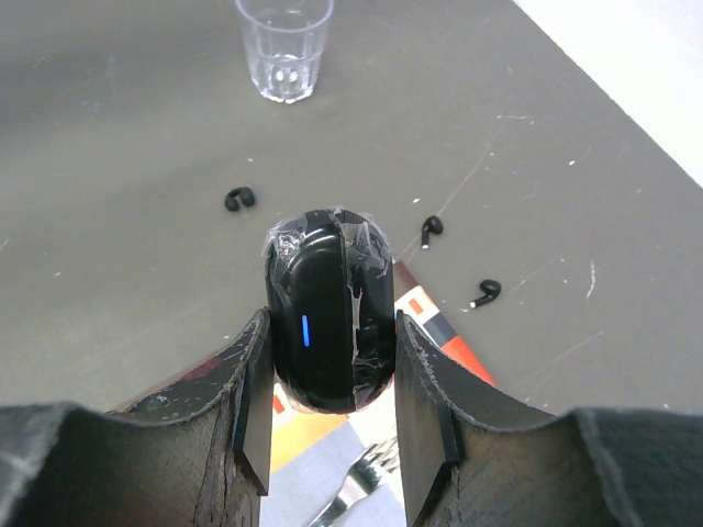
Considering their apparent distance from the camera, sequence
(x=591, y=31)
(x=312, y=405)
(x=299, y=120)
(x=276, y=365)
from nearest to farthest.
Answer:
(x=276, y=365)
(x=312, y=405)
(x=299, y=120)
(x=591, y=31)

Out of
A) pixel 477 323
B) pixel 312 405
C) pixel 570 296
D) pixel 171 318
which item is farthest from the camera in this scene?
pixel 570 296

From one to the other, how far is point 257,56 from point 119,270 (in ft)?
0.742

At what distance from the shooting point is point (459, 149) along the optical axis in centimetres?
44.1

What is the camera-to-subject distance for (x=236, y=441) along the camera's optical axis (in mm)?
71

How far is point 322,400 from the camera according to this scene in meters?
0.132

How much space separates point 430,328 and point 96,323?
259 millimetres

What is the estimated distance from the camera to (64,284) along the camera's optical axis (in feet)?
1.088

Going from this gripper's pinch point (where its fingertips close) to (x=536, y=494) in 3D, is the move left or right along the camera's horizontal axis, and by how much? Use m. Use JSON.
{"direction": "right", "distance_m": 0.023}

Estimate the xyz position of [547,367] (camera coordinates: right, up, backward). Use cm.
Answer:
(16.4, -8.4, -35.8)

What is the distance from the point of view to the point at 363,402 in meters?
0.133

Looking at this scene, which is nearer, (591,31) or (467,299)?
(467,299)

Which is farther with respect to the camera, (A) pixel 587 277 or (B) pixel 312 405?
(A) pixel 587 277

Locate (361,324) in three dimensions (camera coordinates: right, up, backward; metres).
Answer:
(0.003, -0.017, -0.126)

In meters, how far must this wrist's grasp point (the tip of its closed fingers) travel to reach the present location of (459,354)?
0.213

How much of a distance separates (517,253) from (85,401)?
0.374m

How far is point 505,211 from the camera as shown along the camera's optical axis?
418mm

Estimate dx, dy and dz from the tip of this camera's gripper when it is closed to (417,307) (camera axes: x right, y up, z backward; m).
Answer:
(0.057, -0.013, -0.199)

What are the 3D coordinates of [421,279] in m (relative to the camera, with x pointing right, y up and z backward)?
(0.061, -0.011, -0.375)

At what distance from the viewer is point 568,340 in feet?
1.217

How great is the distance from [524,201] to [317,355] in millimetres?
361

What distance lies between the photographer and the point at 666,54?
0.471 meters

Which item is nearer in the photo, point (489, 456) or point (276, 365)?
point (489, 456)

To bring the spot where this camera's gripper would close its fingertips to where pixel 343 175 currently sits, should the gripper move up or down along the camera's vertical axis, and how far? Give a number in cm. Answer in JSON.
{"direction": "up", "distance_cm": 10.7}

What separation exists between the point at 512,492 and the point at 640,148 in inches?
21.80

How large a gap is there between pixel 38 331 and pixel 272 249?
28.5 cm

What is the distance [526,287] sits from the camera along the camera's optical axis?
38.7 centimetres
